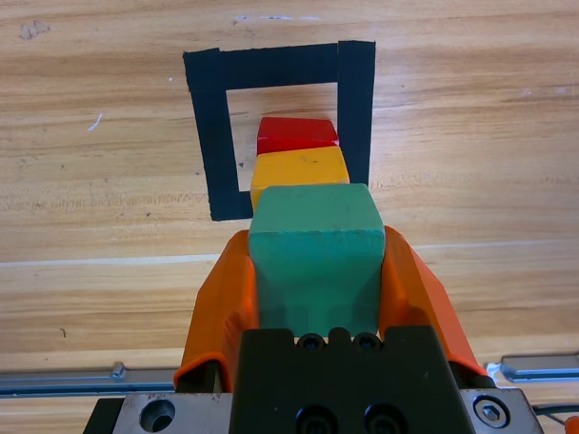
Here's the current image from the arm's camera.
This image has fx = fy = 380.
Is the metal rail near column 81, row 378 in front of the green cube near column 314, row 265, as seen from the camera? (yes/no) no
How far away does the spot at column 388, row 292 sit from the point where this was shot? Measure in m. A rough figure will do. The spot at column 388, row 292 sits about 0.11 m away.
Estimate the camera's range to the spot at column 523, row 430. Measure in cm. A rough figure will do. Close to 7 cm.
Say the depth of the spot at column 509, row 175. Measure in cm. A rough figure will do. About 23 cm from the camera.
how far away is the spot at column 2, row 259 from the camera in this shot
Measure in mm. About 266 mm.
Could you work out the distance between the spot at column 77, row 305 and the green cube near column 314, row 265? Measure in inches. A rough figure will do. They're about 10 in apart.
